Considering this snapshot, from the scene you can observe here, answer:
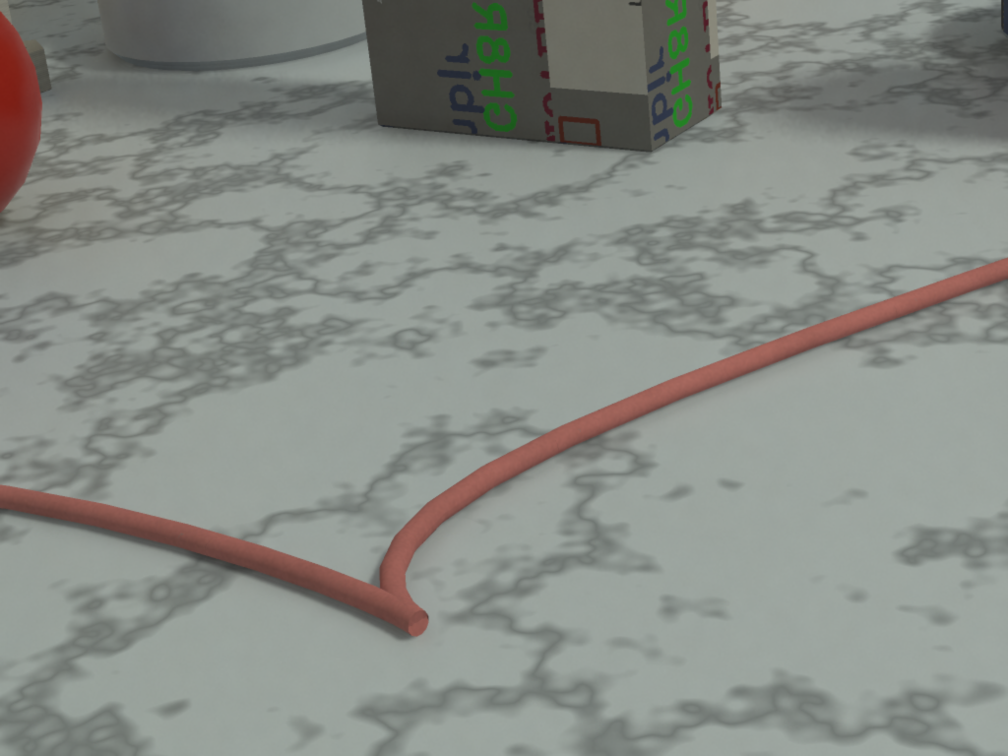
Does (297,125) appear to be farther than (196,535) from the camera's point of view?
Yes

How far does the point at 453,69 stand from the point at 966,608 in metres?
0.282

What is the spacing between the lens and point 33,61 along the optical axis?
0.624m

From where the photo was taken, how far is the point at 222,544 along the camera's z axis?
32.3cm

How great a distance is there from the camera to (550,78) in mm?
515

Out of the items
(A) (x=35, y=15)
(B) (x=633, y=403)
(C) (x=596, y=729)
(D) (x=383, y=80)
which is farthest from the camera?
(A) (x=35, y=15)

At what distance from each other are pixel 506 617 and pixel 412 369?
0.333 ft

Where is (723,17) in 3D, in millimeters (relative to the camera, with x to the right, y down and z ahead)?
(71, -117, 631)

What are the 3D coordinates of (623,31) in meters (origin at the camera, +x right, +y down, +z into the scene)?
(0.030, -0.088, 0.497)

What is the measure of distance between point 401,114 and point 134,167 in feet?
0.248

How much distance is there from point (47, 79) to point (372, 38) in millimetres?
141

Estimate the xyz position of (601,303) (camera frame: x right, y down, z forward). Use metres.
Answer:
(0.021, -0.016, 0.414)

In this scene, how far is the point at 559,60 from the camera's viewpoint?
1.676 ft

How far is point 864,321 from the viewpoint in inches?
15.15

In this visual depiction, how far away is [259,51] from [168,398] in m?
0.261

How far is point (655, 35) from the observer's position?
49.9cm

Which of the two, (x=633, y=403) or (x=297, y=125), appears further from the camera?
(x=297, y=125)

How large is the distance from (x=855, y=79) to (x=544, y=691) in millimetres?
315

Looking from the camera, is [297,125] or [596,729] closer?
[596,729]

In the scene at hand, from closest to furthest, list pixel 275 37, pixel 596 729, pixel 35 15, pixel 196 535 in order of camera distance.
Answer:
pixel 596 729
pixel 196 535
pixel 275 37
pixel 35 15

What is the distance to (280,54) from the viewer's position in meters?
0.630

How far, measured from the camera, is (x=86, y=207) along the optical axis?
0.512 m

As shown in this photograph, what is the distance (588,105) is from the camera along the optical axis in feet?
1.678
